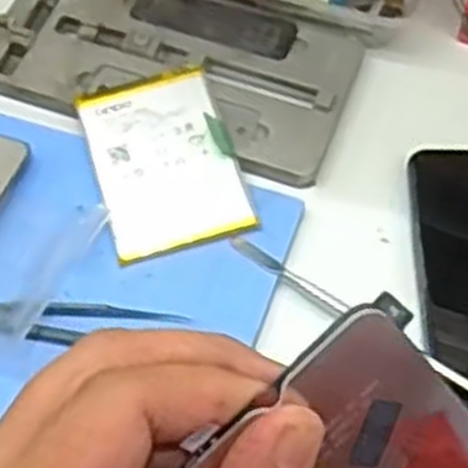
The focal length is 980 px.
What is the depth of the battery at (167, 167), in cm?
45.3
